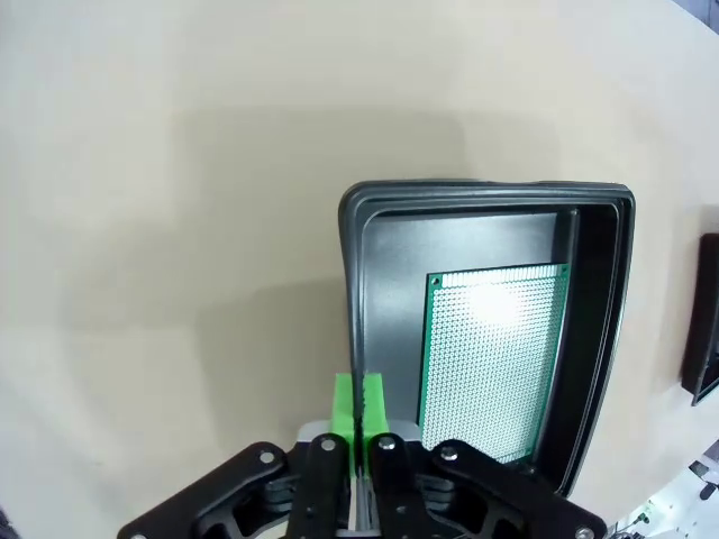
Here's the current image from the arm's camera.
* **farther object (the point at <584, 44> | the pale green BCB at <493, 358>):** The point at <584, 44>.
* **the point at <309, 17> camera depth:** 17.0 centimetres.
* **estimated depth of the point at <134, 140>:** 16.0 centimetres.
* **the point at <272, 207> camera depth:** 18.6 centimetres.
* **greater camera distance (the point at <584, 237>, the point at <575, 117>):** The point at <575, 117>.
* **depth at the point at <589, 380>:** 16.7 centimetres.
